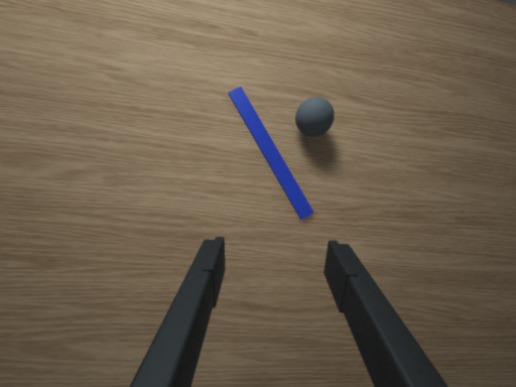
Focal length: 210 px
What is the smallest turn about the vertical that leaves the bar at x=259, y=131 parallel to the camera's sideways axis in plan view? Approx. 60 deg
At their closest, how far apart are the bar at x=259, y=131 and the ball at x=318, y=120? Approx. 3.2 cm
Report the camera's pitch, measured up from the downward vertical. Approx. 11 deg
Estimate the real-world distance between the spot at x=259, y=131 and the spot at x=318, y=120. Approx. 6.8 cm
